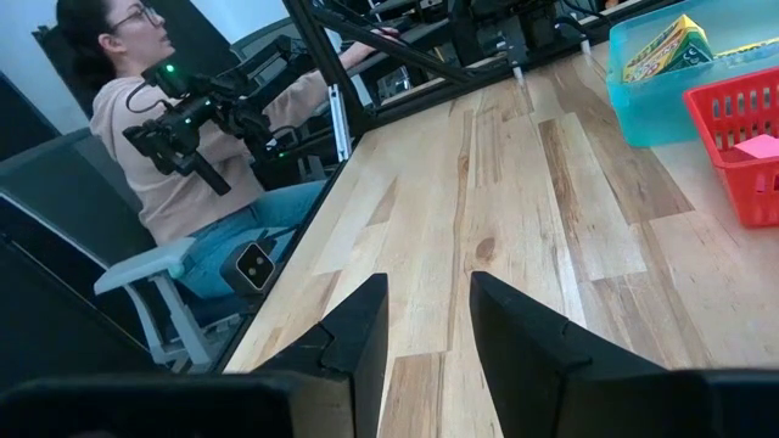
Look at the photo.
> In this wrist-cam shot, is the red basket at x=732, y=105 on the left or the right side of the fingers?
right
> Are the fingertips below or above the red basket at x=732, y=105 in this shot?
below
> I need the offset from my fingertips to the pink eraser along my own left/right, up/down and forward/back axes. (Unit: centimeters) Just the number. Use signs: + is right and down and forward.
[24.3, -0.9, 17.7]
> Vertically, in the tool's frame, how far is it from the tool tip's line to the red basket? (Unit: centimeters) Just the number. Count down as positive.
-3.4
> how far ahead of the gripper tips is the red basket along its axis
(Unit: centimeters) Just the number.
20.9
